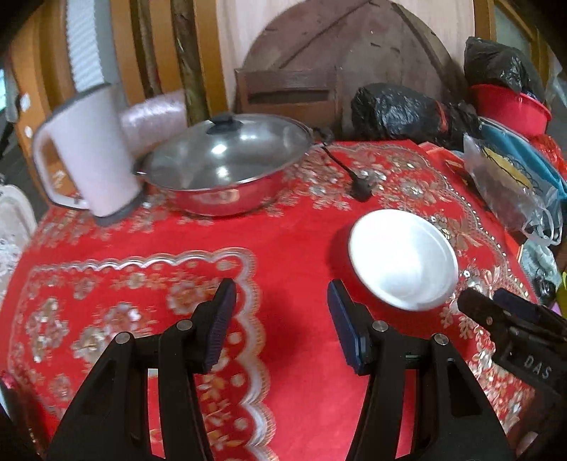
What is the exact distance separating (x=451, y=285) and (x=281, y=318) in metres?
0.182

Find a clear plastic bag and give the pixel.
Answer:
(507, 181)

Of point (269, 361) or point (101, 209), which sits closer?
point (269, 361)

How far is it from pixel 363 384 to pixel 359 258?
0.408 feet

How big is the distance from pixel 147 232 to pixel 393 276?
353mm

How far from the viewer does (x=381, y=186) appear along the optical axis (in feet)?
1.155

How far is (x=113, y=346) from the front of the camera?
5.7 centimetres

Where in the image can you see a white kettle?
[89, 153]

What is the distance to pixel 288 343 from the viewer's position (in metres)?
0.191

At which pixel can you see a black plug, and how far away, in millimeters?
(360,188), 315 millimeters

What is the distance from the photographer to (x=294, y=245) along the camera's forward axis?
0.273 metres

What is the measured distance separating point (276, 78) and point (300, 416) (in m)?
0.856

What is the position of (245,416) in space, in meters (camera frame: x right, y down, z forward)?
(-0.031, 0.162, 0.141)

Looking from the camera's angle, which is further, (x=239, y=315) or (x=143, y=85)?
(x=143, y=85)

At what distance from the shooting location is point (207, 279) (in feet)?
0.796

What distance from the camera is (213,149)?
0.373 metres

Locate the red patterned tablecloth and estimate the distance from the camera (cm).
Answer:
(291, 241), 27.8 cm

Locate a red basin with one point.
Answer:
[510, 106]

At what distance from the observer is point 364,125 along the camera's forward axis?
0.580 metres

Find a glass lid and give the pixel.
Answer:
(227, 163)

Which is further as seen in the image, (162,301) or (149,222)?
(149,222)

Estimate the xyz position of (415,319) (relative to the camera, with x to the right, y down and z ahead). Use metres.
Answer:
(0.148, 0.095, 0.193)

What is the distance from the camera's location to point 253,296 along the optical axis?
0.744ft
